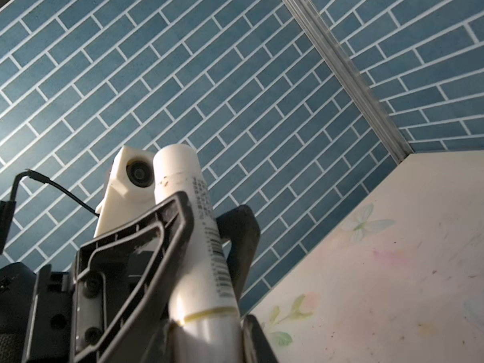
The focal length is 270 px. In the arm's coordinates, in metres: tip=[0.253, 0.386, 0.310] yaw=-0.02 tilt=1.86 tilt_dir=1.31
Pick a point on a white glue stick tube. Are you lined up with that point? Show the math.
White glue stick tube: at (202, 303)
Where the gripper would land if lowered vertically: (202, 330)
Gap right in the image ~ 0.006 m
Gap up in the image ~ -0.003 m
Image right, in the arm's axes = (cos(yaw), sin(yaw)) = (cos(-0.02), sin(-0.02)) = (1.000, -0.020)
Image up, in the arm's axes = (-sin(yaw), cos(yaw)) = (0.020, 1.000)
Move = gap right * image right + gap up * image up = 0.006 * (1.000, -0.020) + (-0.003) * (0.020, 1.000) = (0.006, -0.003) m
Target = tip + move = (0.253, 0.386) + (0.006, -0.003) = (0.259, 0.383) m
Distance to move = sqrt(0.006**2 + (-0.003)**2) = 0.007 m
Lined up (within 0.02 m)? 0.007 < 0.02, so yes
